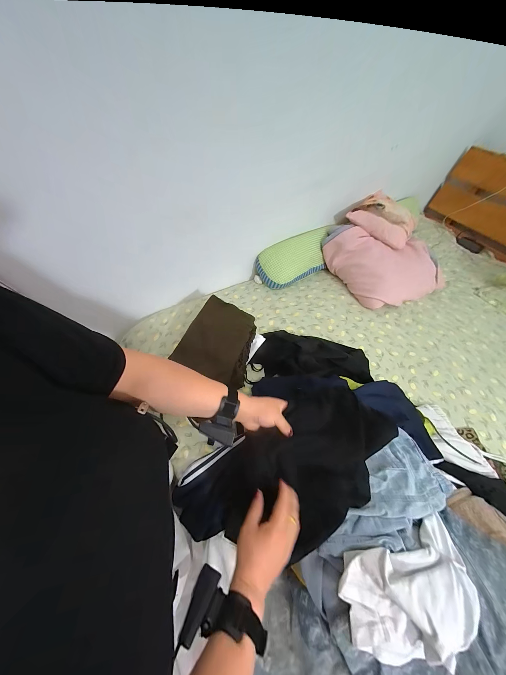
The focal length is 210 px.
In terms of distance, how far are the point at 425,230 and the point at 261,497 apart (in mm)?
1776

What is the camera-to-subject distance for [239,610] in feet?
0.870

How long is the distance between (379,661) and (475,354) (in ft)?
3.342

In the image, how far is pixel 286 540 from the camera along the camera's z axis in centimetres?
33.6

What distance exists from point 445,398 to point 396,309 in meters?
0.419

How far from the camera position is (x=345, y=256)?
0.989 m

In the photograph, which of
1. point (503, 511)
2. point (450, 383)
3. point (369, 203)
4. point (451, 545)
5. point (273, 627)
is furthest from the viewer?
point (369, 203)

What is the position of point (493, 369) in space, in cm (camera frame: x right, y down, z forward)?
(95.7, 12.6, 85.3)

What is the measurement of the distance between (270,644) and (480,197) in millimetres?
2114

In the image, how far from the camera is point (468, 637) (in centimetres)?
30.2

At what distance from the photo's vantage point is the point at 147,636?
11.00 inches

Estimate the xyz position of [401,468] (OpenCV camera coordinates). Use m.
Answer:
(0.328, 0.288, 0.474)

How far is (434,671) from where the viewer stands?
325 mm

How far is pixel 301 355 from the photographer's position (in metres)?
0.772

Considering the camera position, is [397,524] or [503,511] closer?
[397,524]

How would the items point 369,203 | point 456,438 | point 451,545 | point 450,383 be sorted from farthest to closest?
1. point 369,203
2. point 450,383
3. point 456,438
4. point 451,545

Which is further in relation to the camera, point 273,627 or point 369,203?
point 369,203

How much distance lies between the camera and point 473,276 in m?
1.159

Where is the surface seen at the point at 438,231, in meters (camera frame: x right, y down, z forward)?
(1.180, -0.674, 1.368)

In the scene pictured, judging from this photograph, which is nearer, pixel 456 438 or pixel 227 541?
pixel 227 541

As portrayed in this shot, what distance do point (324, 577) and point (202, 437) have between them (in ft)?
1.351

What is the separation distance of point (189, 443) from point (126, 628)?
369 mm

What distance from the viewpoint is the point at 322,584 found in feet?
1.248
